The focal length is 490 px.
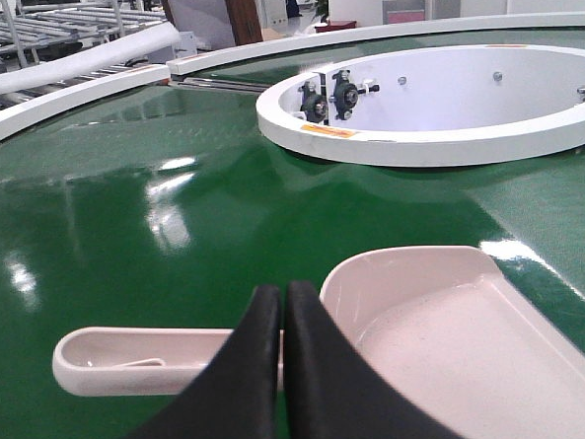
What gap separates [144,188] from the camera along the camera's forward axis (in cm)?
63.1

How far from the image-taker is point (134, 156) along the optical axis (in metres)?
0.752

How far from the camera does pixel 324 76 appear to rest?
99.4cm

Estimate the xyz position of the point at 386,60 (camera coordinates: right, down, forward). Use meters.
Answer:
(0.208, -0.353, 1.074)

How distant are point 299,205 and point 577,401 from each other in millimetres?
322

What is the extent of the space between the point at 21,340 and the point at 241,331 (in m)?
0.364

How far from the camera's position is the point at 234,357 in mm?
84

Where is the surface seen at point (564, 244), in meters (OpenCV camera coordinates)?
(0.225, 0.020, 0.415)

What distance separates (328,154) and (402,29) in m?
1.120

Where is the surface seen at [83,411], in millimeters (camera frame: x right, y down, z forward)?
(-132, 121, 316)

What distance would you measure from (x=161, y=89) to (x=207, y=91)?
0.161 m

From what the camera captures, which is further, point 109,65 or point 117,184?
point 109,65

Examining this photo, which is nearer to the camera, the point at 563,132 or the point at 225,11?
the point at 563,132

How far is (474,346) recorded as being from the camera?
1.059ft

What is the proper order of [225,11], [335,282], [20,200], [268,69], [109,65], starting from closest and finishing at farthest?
[335,282] < [20,200] < [268,69] < [109,65] < [225,11]

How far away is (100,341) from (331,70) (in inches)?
34.48

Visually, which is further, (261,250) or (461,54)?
(461,54)

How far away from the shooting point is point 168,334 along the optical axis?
252 millimetres

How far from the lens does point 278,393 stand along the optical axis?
73 millimetres

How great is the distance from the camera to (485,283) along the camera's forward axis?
1.224 feet

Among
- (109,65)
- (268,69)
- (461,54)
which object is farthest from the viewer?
(109,65)

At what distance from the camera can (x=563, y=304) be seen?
351 mm

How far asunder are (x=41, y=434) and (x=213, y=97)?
868 mm
